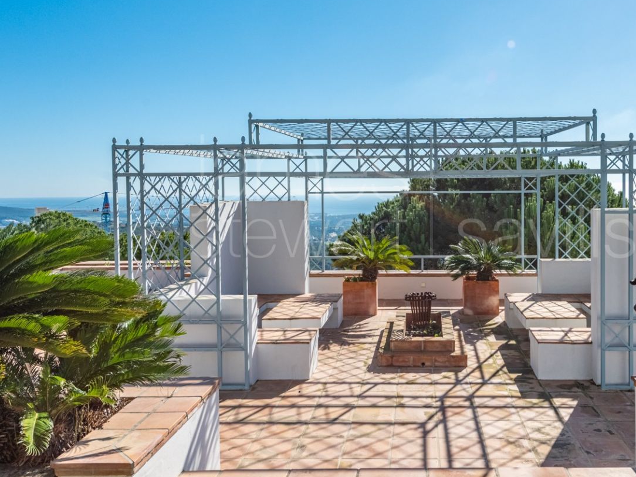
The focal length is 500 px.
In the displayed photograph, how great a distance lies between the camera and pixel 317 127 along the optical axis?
28.6ft

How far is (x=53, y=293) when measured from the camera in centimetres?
339

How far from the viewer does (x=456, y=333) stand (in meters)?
7.18

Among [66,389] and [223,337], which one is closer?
[66,389]

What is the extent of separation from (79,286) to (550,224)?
11299 mm

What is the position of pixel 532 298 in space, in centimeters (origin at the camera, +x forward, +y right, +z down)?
(789, 357, 101)

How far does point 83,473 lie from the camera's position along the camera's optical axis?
297 centimetres

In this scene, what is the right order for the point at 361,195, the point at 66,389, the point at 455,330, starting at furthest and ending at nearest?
the point at 361,195 > the point at 455,330 > the point at 66,389

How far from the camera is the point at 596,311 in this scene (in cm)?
560

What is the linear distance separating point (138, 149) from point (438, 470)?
4875 millimetres

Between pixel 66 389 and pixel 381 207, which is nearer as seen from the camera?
pixel 66 389

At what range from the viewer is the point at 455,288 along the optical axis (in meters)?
10.5

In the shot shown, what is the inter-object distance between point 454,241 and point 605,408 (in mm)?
11548

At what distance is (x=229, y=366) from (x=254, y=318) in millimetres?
623

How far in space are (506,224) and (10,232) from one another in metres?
13.6

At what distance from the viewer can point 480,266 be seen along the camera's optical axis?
9.23 metres

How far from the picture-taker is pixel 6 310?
3351 millimetres

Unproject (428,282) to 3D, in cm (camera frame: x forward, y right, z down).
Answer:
(1071, 243, 96)

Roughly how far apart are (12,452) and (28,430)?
0.59 metres

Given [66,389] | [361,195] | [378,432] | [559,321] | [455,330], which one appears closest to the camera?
[66,389]

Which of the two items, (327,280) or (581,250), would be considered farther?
(327,280)

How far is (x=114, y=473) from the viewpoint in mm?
2924

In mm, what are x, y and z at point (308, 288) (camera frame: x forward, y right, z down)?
(10285, -106, 976)
